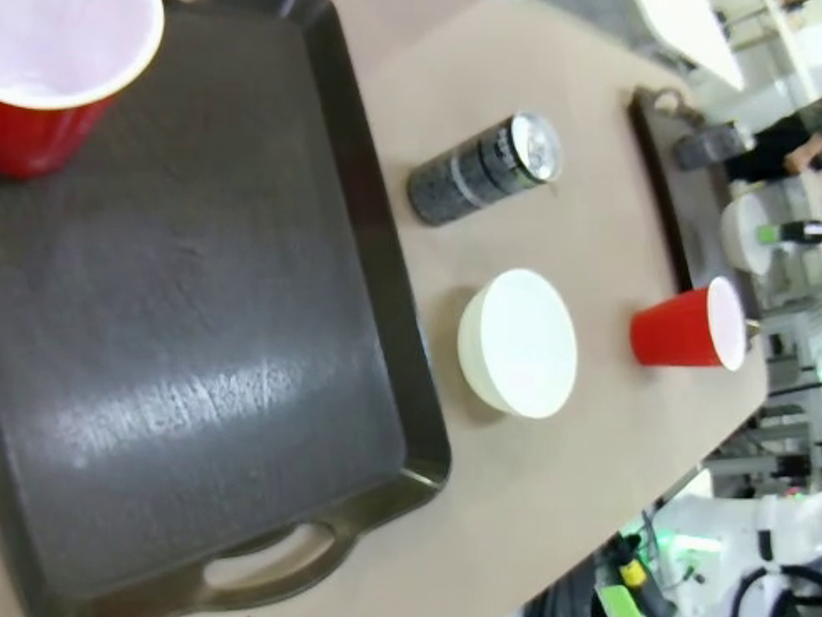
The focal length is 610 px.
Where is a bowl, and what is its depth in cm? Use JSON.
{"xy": [518, 350], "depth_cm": 45.0}
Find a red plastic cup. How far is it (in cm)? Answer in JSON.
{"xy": [695, 328], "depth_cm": 53.5}
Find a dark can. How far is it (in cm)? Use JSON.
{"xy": [513, 156], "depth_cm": 36.8}
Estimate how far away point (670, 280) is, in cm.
69.7
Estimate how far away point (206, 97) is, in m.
0.360
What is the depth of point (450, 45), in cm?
51.4
